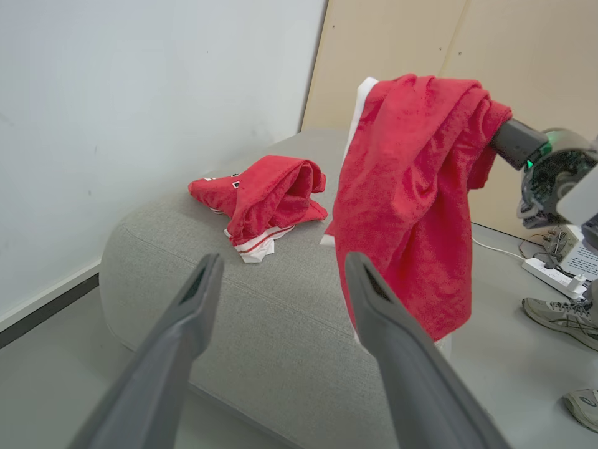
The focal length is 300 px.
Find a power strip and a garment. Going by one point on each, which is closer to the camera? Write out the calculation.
Power strip: at (557, 279), depth ≈ 118.6 cm
Garment: at (261, 195), depth ≈ 39.1 cm
Compare the depths: 39.1 < 118.6
Closer to the camera: garment
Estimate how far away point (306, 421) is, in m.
0.427
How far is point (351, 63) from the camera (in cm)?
133.6
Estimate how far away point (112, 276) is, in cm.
48.9
